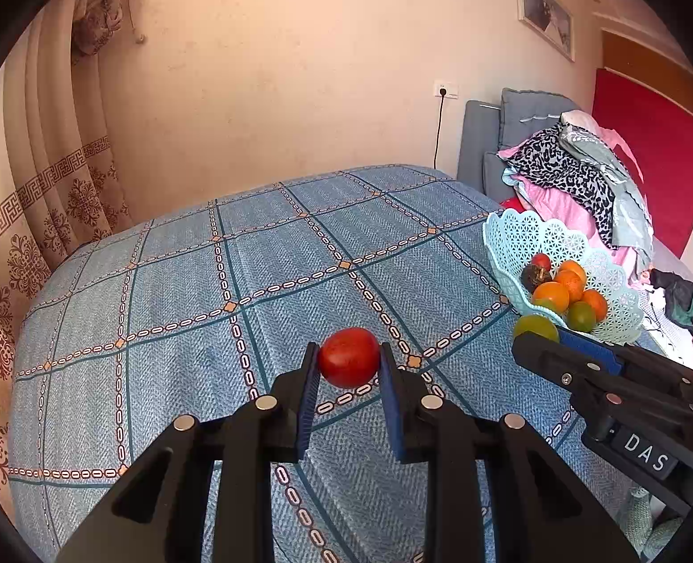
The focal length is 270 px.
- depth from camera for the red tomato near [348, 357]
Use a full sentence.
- The red tomato near [348, 357] lies at roughly 10.7 cm from the camera.
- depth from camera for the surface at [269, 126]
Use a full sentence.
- The surface at [269, 126] lies at roughly 93.1 cm from the camera.
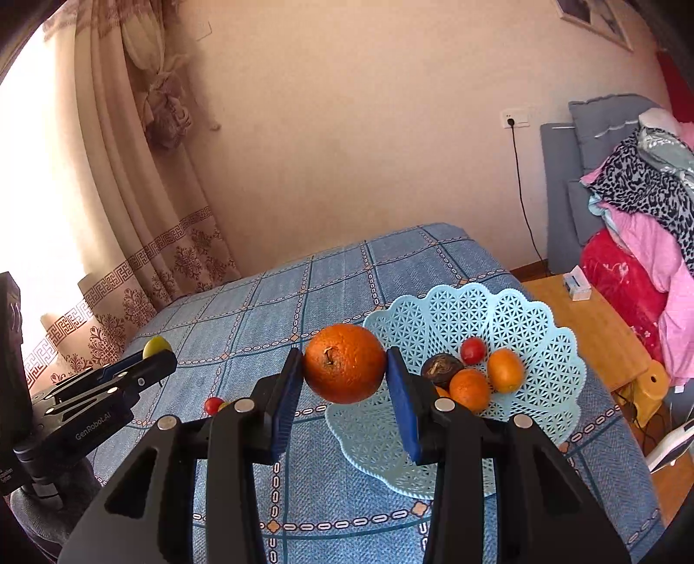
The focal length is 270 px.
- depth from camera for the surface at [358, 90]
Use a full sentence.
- The surface at [358, 90] lies at roughly 91.7 cm from the camera.
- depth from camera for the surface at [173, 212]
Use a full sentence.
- The surface at [173, 212] lies at roughly 78.8 cm from the camera.
